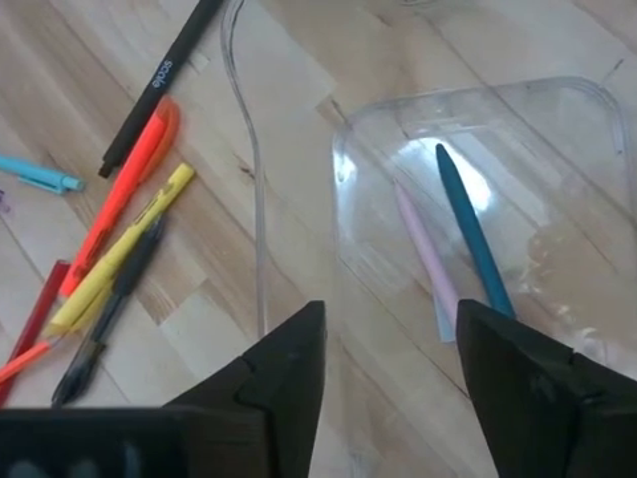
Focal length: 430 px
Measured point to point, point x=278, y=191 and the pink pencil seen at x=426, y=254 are 0.091 meters apart.
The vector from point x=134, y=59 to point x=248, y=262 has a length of 0.155 meters.
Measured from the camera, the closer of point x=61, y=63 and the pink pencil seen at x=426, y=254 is the pink pencil seen at x=426, y=254.
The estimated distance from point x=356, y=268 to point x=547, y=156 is 0.114 meters.
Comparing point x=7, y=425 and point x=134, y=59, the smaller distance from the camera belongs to point x=7, y=425.
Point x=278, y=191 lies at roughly 0.249 meters from the camera.
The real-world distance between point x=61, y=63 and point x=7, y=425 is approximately 0.330 meters.
